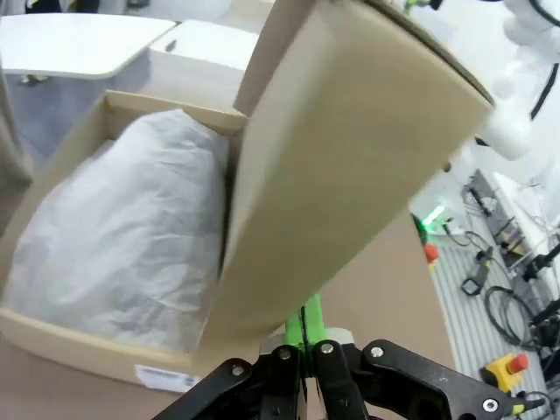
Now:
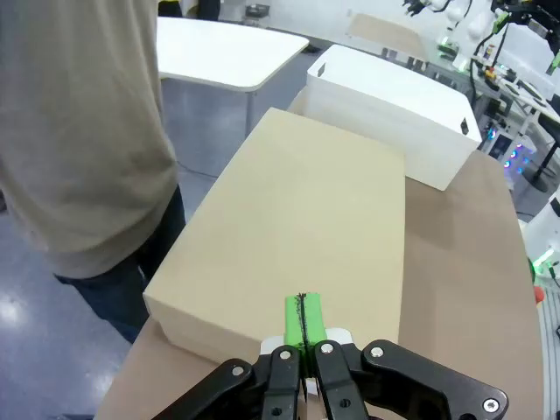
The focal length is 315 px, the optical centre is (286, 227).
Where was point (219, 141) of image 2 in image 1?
hidden
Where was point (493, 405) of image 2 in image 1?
on the gripper
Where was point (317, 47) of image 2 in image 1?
hidden
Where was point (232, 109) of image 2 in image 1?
hidden
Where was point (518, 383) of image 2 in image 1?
[420, 350]
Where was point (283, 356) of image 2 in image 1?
on the gripper
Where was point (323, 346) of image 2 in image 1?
on the gripper
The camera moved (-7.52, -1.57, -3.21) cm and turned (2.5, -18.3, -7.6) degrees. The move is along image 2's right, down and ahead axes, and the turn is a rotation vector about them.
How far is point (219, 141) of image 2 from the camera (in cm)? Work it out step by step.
In image 1: hidden, so can't triangulate
Depth ≈ 198.9 cm
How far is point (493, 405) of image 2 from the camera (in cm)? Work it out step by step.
In image 1: it moves with the camera, so can't triangulate
Depth ≈ 6.0 cm
